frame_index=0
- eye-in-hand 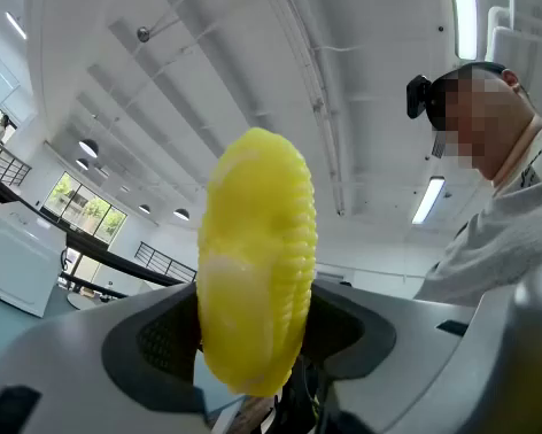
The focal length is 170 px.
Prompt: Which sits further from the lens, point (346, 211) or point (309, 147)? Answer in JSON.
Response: {"result": "point (346, 211)"}

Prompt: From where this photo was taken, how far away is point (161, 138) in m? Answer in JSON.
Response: {"result_m": 3.68}

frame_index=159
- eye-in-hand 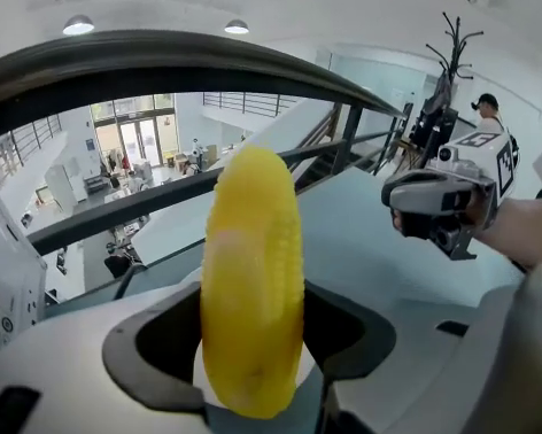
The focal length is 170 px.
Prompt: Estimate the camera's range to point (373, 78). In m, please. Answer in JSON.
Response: {"result_m": 3.42}

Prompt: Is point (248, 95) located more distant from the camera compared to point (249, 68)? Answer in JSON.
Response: {"result": true}

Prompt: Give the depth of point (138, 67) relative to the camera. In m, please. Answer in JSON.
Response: {"result_m": 0.11}

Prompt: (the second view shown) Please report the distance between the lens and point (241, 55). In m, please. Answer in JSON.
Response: {"result_m": 0.18}

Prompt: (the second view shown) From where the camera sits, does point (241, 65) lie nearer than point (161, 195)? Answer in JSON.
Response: {"result": true}

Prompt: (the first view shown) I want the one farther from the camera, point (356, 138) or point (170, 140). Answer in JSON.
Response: {"result": "point (170, 140)"}

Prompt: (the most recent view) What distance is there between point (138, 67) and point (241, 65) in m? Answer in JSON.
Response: {"result_m": 0.14}

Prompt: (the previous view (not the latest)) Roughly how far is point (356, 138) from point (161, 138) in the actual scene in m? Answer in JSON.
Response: {"result_m": 4.43}

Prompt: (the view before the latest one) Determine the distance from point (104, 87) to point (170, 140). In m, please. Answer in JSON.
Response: {"result_m": 2.11}

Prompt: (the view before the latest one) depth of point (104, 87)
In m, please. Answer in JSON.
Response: {"result_m": 2.12}

